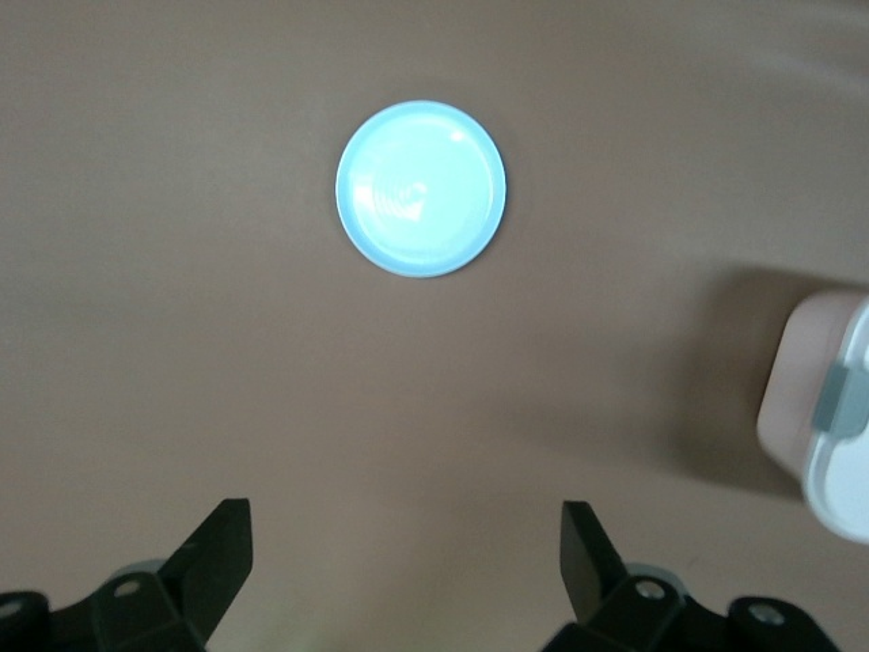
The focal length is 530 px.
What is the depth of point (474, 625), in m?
0.66
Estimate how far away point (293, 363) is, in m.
0.62
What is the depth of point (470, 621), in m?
0.66
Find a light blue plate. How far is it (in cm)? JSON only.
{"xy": [421, 184], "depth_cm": 57.6}
